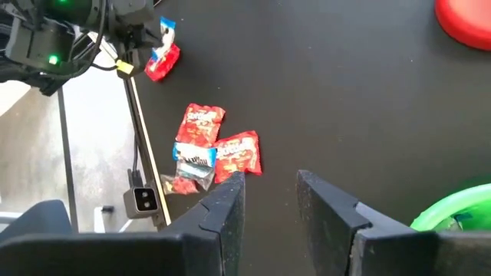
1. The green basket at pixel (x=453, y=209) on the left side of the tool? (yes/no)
No.
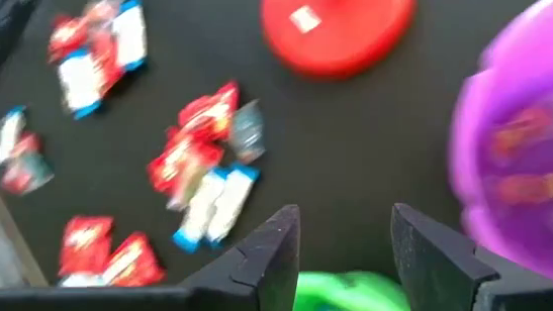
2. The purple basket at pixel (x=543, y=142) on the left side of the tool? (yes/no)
No.
